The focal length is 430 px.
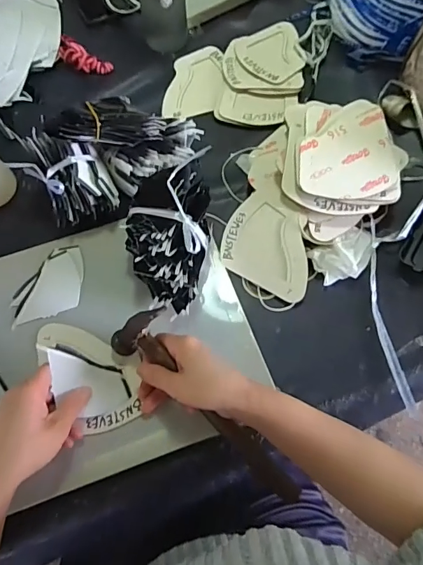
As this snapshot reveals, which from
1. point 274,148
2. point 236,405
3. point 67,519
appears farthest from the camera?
point 274,148

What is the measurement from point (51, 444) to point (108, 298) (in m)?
0.173

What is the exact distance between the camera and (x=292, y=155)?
21.19 inches

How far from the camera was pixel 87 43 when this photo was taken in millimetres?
694

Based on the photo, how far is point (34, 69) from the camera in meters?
0.658

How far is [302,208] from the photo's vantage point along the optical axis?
0.539m

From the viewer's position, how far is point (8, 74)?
0.641 meters

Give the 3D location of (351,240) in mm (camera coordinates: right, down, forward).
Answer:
(178, -53, 543)

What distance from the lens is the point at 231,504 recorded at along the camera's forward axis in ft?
1.835

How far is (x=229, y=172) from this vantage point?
594 mm

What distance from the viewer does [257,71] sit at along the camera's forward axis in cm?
63.5

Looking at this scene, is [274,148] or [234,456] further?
[274,148]

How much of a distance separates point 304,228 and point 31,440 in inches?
14.92

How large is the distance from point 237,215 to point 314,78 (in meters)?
0.262

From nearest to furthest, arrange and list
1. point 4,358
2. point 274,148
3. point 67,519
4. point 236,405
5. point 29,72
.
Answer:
point 236,405, point 67,519, point 4,358, point 274,148, point 29,72

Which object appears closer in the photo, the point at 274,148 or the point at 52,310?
the point at 52,310

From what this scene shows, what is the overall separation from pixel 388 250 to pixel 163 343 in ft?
0.988

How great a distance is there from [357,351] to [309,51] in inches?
18.05

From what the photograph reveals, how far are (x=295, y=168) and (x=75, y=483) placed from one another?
0.432 meters

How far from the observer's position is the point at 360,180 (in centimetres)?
51.7

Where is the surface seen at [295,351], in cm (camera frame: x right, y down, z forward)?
(9.9, 8.1, 50.6)

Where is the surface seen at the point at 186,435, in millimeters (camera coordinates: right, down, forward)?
(-26, 159, 446)

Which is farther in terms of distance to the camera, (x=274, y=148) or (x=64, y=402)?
(x=274, y=148)
